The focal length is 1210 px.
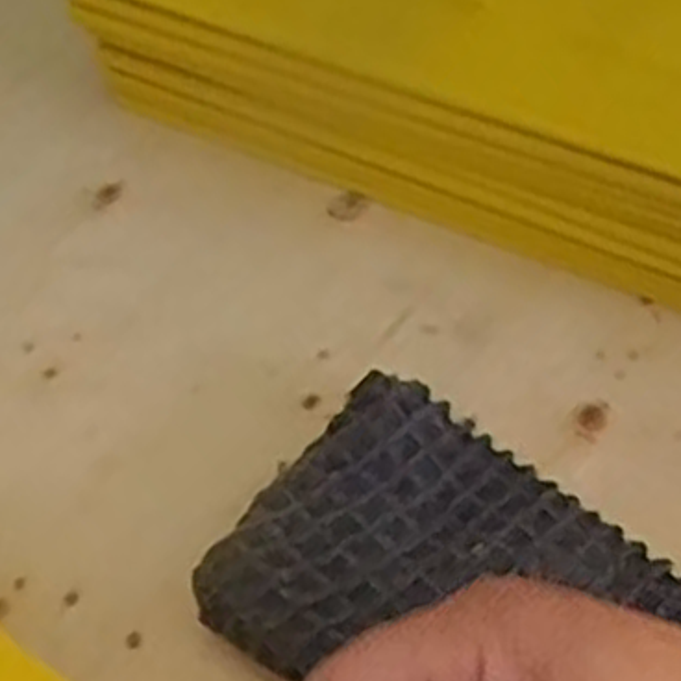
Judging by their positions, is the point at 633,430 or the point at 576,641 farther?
the point at 633,430

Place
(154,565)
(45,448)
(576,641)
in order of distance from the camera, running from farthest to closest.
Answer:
(45,448) > (154,565) > (576,641)

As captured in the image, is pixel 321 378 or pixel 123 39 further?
pixel 123 39

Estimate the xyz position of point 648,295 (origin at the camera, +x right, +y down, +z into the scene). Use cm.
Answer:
(12.7, -1.9, 49.3)

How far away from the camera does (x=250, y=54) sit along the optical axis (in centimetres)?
54.6

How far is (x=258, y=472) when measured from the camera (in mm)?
459

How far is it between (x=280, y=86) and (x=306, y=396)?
0.149 meters

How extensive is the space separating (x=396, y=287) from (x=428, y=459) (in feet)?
0.329

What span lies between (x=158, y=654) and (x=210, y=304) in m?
0.165

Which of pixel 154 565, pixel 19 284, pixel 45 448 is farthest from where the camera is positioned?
pixel 19 284

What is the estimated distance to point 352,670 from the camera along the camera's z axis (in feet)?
0.838

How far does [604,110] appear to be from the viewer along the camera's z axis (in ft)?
1.564

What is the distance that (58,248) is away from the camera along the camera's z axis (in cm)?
56.1

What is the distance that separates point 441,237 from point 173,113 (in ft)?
0.499

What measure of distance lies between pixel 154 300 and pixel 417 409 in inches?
5.62

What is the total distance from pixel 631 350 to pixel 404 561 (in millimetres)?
135

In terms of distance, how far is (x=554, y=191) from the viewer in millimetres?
488

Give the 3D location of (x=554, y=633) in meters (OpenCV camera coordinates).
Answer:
(0.046, 0.063, 0.254)

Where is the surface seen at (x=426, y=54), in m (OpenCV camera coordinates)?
(0.037, -0.122, 0.526)

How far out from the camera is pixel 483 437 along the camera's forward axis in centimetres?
45.6

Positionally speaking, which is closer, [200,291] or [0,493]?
[0,493]

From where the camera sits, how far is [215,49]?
0.555 meters

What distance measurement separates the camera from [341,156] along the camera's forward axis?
550 millimetres
